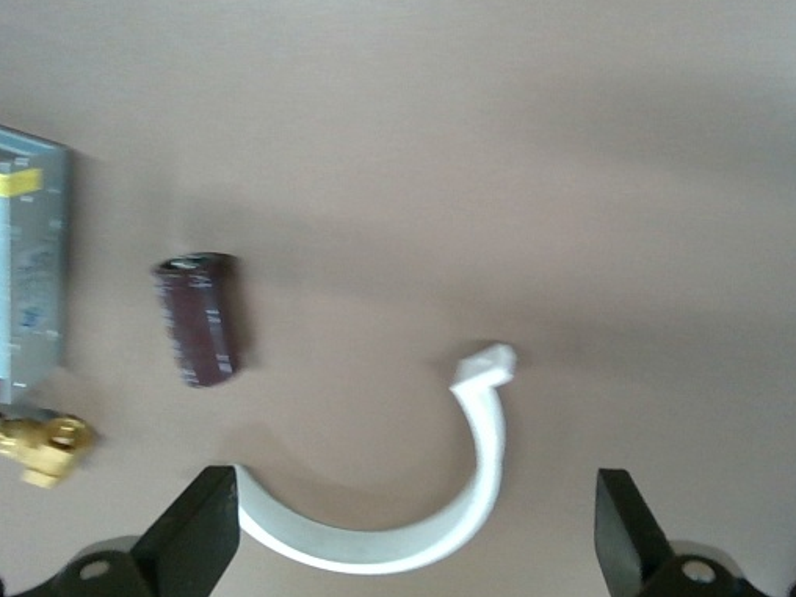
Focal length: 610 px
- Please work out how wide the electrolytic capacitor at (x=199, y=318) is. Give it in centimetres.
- 3.6 centimeters.
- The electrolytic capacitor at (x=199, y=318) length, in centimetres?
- 6.5 centimeters.
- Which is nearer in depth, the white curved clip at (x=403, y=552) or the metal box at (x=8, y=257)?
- The metal box.
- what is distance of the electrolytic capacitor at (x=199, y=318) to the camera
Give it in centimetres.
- 29.0 centimeters.
